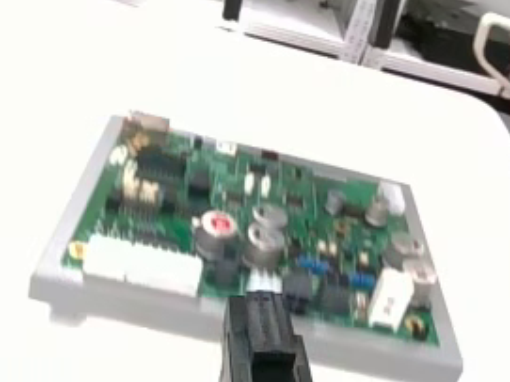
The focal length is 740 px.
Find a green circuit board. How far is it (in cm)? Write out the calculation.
Position in the image: (326, 249)
Edge pixels: (94, 188), (393, 254)
Apparent span = sqrt((393 - 94)**2 + (254 - 188)**2) = 306 px
True span ~ 16.3 cm
Depth = focal length * true span / apparent span = 740 * 16.3 / 306 = 39.4 cm
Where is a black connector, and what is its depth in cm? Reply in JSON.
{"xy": [279, 362], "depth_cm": 11.6}
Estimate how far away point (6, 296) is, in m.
0.500
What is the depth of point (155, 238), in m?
0.365
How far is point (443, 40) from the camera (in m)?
2.835
